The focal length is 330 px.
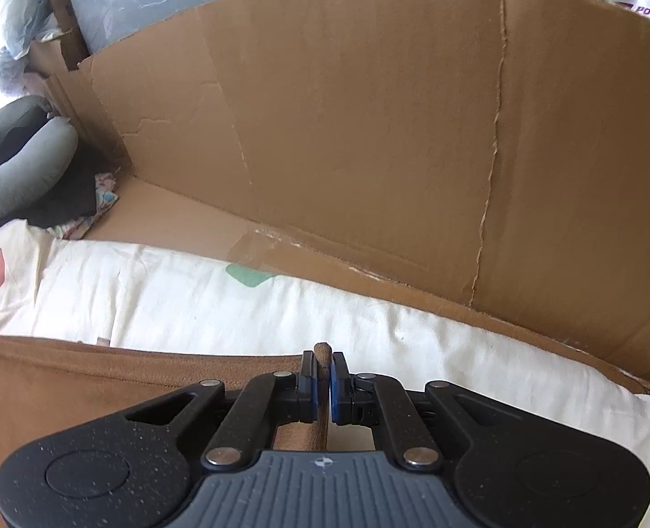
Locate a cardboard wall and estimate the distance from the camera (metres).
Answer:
(374, 144), 0.185 metres

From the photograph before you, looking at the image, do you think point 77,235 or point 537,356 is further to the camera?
point 77,235

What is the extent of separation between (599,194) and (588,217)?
1.5 cm

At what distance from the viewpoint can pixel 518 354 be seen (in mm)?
177

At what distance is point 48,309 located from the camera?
0.900 feet

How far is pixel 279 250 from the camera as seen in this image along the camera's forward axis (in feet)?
0.996

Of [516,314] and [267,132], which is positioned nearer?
[516,314]

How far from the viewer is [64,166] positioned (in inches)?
14.77

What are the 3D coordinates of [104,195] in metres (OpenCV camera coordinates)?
(-0.331, -0.105, 0.420)

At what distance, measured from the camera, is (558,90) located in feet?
0.275

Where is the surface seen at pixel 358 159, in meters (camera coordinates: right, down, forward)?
(0.020, -0.065, 0.201)

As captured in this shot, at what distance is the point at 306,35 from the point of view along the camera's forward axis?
0.513 feet

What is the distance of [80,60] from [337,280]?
0.473 metres

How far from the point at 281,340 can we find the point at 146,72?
295 mm

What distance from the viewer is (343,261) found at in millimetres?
283

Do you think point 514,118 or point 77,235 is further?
point 77,235

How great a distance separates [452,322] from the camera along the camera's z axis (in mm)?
203

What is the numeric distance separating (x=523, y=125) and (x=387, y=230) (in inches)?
5.17
